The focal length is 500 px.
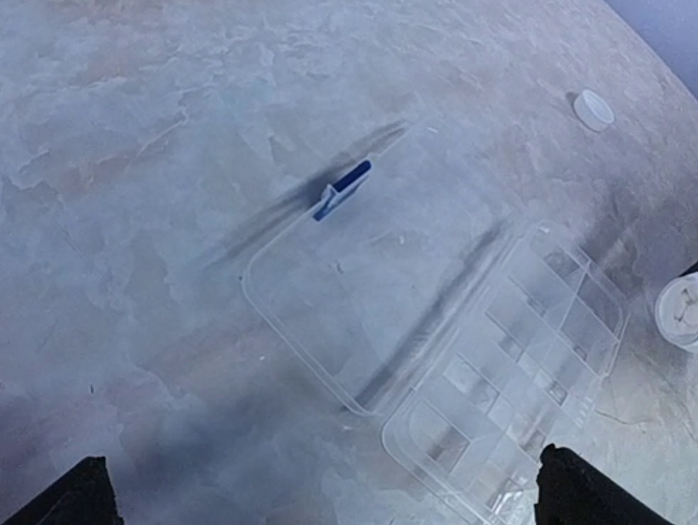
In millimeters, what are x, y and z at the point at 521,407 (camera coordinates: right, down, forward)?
(69, 58, 189)

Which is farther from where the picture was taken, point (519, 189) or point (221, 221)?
point (519, 189)

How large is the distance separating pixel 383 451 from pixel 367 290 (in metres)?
0.060

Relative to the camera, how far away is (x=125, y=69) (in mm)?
196

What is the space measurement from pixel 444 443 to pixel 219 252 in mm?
105

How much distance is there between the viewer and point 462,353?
19.1cm

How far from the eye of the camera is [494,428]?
180 mm

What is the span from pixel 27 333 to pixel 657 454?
273 millimetres

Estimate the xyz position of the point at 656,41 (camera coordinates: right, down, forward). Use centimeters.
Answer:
(42.0, -29.0, 54.7)

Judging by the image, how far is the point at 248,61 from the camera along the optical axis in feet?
0.735

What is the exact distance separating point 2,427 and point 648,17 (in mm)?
759

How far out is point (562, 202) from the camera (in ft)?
0.857

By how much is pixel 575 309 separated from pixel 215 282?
0.166 m

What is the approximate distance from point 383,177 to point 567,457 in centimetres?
15.3

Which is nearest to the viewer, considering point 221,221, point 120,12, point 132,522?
point 132,522

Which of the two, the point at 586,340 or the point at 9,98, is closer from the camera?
the point at 9,98

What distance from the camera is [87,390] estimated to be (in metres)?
0.135

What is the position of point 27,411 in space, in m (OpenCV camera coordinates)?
(-0.095, 0.046, 0.124)

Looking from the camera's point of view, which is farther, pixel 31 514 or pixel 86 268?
pixel 86 268

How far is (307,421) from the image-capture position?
0.514 ft

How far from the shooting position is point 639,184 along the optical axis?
1.017ft

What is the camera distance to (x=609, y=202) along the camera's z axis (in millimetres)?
281

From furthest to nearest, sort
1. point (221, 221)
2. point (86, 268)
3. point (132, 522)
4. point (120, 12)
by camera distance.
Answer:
point (120, 12) > point (221, 221) > point (86, 268) > point (132, 522)
